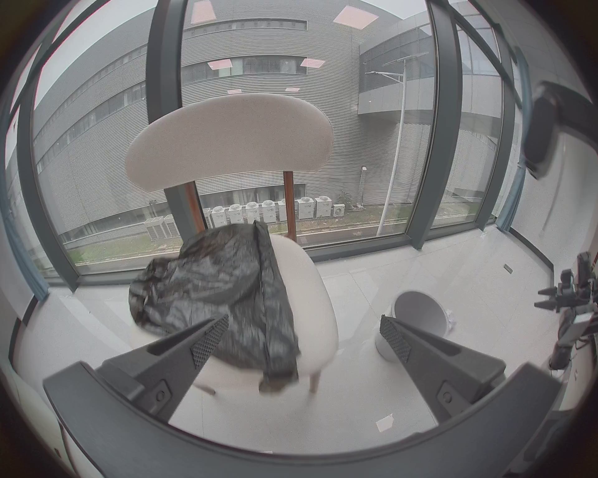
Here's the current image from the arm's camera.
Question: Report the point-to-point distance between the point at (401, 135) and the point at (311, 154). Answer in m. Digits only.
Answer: 0.847

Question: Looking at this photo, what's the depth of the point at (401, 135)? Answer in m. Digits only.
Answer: 0.764

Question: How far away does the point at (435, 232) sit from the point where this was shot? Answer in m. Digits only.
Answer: 1.218

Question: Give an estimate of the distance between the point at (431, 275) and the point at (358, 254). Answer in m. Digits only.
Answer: 0.528

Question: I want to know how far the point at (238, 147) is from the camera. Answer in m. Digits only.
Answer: 0.295

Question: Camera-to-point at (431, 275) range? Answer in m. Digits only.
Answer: 0.877

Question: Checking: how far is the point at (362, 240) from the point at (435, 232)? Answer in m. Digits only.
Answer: 0.816

